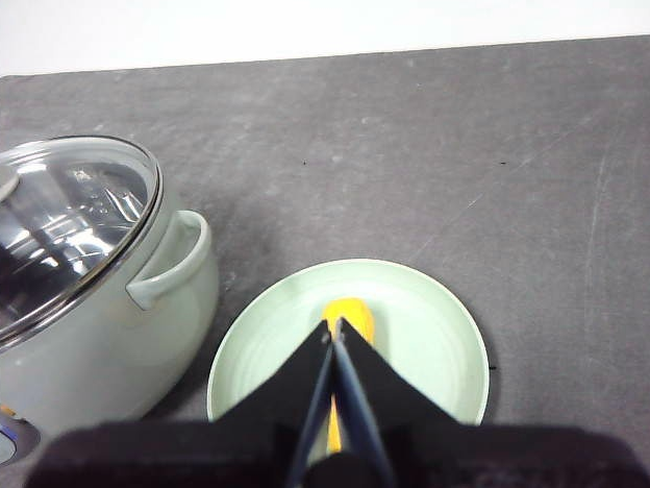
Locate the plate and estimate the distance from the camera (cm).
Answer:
(442, 315), 36.3 cm

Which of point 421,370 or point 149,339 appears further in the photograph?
point 421,370

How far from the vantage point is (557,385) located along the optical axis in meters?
0.32

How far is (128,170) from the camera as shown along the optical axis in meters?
0.39

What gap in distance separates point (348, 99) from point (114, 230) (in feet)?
1.20

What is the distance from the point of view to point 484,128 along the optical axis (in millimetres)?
544

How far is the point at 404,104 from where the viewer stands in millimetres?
617

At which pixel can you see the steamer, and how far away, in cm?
(128, 336), 30.0 cm

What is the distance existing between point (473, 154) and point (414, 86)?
182 mm

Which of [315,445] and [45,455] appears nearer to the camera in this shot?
[45,455]

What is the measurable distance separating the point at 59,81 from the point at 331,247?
30.01 inches

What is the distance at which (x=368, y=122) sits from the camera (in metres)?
0.60

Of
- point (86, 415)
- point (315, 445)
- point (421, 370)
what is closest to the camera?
point (315, 445)

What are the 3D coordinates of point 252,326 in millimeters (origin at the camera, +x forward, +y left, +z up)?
(388, 59, -68)

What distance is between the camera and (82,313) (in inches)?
10.84

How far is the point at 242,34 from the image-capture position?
2.586 ft

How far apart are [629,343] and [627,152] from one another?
230mm

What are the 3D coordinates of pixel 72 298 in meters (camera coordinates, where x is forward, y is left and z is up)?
(0.272, 0.144, -0.031)

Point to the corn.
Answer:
(351, 312)

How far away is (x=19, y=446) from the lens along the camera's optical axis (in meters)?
0.29
